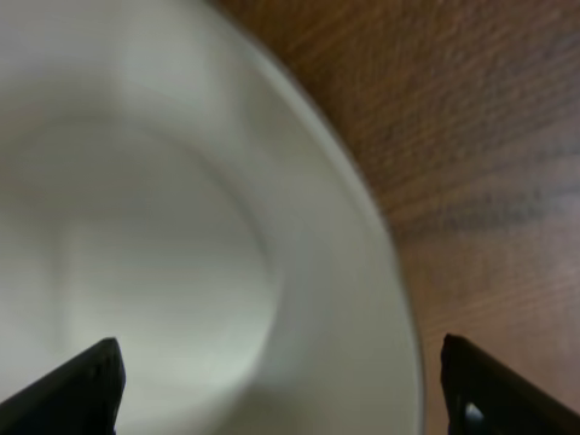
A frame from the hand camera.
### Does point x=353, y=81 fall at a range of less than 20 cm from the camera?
yes

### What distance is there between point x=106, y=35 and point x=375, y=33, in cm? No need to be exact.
8

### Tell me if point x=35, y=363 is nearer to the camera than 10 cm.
no

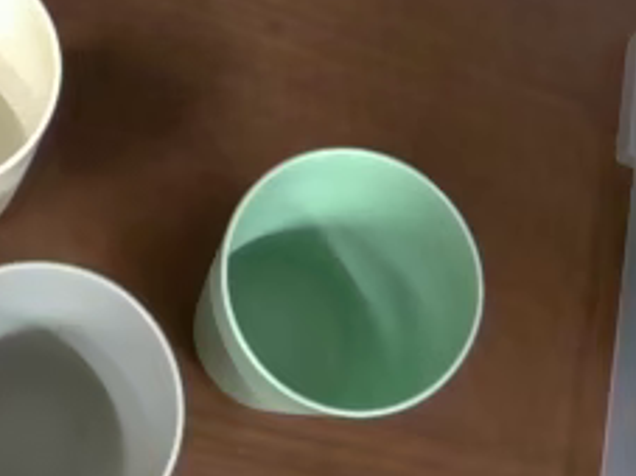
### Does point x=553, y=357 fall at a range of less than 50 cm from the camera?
yes

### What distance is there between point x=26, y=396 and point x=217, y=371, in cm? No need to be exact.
7

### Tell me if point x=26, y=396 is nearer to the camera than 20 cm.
no

